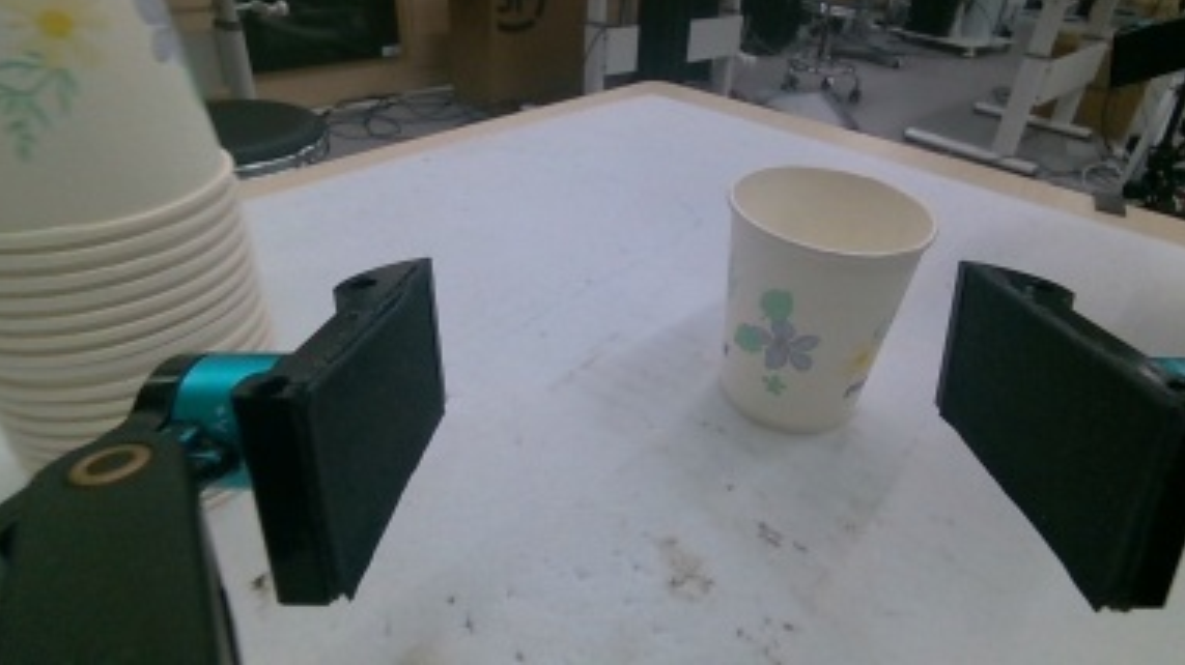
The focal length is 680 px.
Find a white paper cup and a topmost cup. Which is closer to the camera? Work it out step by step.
White paper cup: pixel (831, 231), depth ≈ 25.9 cm
Topmost cup: pixel (94, 135), depth ≈ 14.8 cm
Compare the depths: 14.8 < 25.9
Closer: topmost cup
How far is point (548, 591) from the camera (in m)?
0.186
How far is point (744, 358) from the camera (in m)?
0.243
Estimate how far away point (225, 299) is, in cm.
18.9
